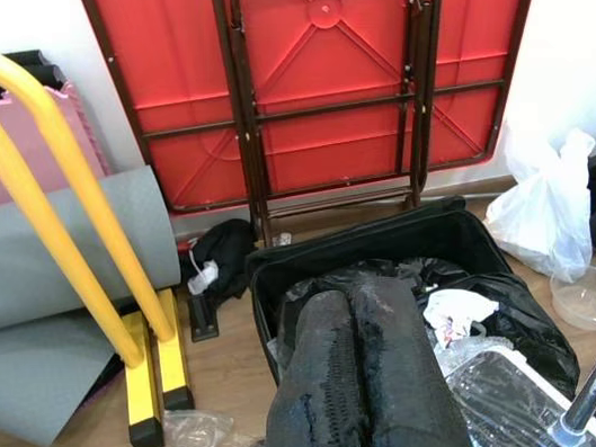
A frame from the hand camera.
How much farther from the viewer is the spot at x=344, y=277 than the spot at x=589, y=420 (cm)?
45.1 centimeters
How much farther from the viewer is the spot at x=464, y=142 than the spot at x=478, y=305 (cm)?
34.3 centimeters
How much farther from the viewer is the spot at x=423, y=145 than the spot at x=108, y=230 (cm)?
21.2 centimeters
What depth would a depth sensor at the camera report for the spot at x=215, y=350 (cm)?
108.5 centimeters
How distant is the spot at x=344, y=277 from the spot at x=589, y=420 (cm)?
50.4 centimeters
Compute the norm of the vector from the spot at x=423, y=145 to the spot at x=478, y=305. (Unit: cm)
40.5 centimeters
